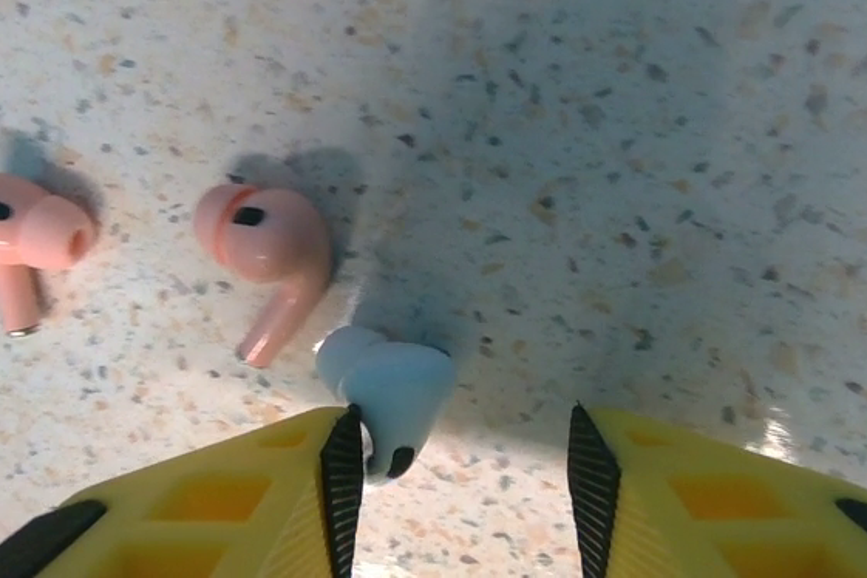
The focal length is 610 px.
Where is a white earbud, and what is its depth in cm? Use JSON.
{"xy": [388, 393], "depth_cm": 9.0}
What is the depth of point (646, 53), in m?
0.081
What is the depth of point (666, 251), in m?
0.087
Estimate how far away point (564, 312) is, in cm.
9.3
